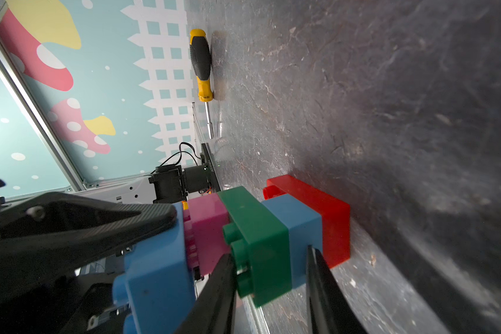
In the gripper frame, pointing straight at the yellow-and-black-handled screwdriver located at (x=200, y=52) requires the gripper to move up.
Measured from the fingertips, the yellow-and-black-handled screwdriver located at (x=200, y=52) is 33 cm away.
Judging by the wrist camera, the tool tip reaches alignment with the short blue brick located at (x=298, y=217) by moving up.
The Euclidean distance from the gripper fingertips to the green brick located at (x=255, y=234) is 2 cm.
